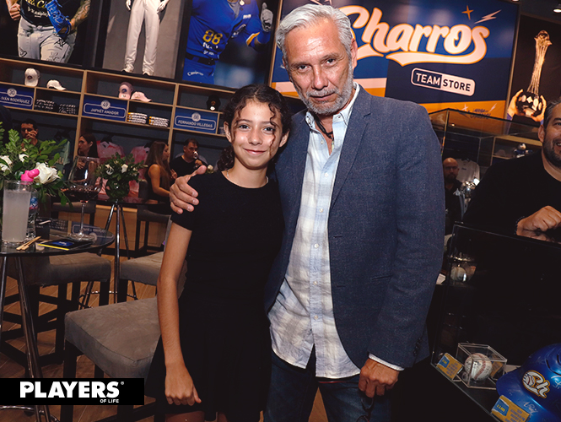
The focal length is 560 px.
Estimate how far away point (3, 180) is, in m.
1.561
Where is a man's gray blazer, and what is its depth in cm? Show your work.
Location: (376, 228)
Opposite edges: (369, 94), (384, 359)
Span in pixels = √((384 − 369)² + (359 − 94)²) = 265 px
Real span ≈ 52.1 cm
Distance from the camera = focal length × real span / span in pixels = 560 × 52.1 / 265 = 110.1 cm
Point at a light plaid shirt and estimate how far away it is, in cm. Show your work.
Location: (312, 266)
Opposite edges: (304, 367), (355, 83)
Span in pixels = √((355 − 304)² + (367 − 83)²) = 289 px
Real span ≈ 59.8 cm
Distance from the camera = focal length × real span / span in pixels = 560 × 59.8 / 289 = 115.9 cm
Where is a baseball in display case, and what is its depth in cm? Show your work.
Location: (480, 365)
Opposite edges: (458, 346), (496, 380)
Span in pixels = √((496 − 458)² + (380 − 346)²) = 51 px
Real span ≈ 10.3 cm
Distance from the camera = focal length × real span / span in pixels = 560 × 10.3 / 51 = 113.1 cm
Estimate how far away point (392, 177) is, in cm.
108.4
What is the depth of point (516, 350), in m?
1.095
